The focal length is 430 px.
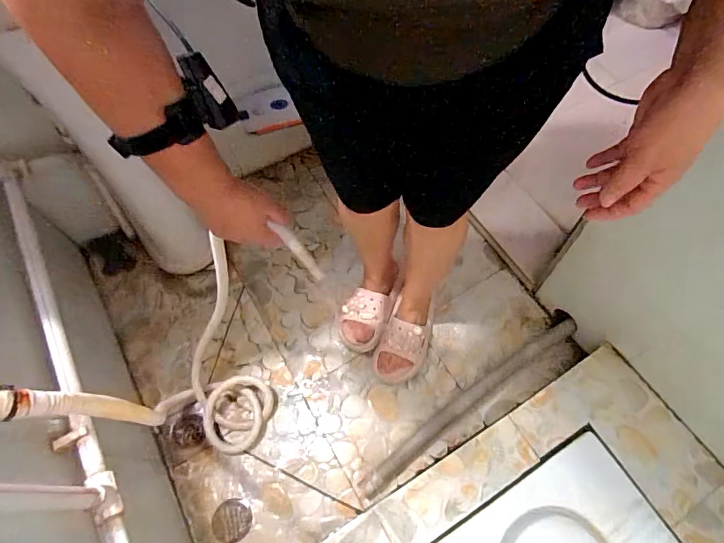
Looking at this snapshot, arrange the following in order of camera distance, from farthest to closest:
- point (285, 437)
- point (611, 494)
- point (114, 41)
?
1. point (285, 437)
2. point (611, 494)
3. point (114, 41)

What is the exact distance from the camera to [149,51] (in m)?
0.360

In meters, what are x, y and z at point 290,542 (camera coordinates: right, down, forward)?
(-0.130, 0.503, 0.798)

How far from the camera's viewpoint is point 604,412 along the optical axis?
0.776 metres

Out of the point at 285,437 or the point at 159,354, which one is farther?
the point at 159,354

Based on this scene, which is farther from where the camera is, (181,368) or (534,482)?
(181,368)

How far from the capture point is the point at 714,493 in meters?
0.696

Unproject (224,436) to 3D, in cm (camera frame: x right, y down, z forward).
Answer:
(-28.4, 34.6, 91.5)

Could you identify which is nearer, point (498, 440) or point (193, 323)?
point (498, 440)

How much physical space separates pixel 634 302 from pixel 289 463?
70.3 cm

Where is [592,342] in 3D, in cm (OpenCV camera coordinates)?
(47.1, 14.5, 85.2)

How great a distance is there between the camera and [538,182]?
42.25 inches

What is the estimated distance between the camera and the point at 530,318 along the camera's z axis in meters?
0.979

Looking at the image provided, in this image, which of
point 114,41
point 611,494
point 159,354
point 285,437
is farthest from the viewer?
point 159,354

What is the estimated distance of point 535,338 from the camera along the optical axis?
3.107 ft

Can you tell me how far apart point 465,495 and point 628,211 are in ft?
1.882

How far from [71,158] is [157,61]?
0.691 metres

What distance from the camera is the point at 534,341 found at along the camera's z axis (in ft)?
3.102

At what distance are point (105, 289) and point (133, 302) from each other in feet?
0.296

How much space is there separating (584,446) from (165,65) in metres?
0.840

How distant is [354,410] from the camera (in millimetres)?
927

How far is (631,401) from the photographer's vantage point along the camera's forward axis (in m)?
0.772

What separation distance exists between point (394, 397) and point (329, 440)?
163 millimetres
